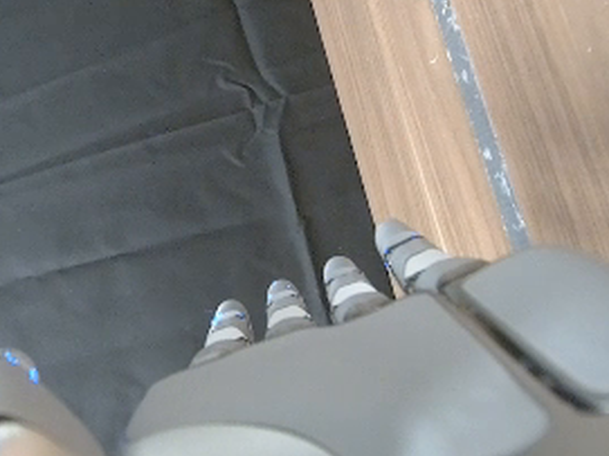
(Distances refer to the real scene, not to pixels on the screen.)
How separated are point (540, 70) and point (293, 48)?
0.355 m

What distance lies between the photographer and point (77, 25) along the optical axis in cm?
51.1

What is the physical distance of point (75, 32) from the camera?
0.509m

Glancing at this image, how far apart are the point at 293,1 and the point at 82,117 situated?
254 millimetres

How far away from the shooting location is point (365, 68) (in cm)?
41.8

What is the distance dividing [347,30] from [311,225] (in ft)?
0.561

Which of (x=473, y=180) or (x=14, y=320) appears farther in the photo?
(x=14, y=320)

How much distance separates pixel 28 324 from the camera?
1.503 ft

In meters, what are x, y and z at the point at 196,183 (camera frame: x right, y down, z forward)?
(-0.112, -0.042, 0.498)

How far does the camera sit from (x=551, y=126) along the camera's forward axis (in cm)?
21.5

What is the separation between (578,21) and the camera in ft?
0.607

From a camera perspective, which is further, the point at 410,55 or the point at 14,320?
the point at 14,320

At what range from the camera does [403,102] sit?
1.169 feet

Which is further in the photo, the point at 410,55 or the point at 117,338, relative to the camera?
the point at 117,338

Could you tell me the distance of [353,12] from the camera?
16.00 inches

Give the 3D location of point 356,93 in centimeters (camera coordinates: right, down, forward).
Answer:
(4.2, -11.1, 45.9)

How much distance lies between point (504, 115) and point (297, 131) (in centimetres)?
29.4

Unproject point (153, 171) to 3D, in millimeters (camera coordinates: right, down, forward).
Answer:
(-157, -53, 494)

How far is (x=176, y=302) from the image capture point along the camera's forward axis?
479 millimetres

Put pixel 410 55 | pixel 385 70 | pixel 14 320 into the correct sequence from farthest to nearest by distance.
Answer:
1. pixel 14 320
2. pixel 385 70
3. pixel 410 55

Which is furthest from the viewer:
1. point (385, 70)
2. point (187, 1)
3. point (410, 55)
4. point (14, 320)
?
point (187, 1)

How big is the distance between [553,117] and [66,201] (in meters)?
0.433

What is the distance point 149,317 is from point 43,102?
0.244 meters
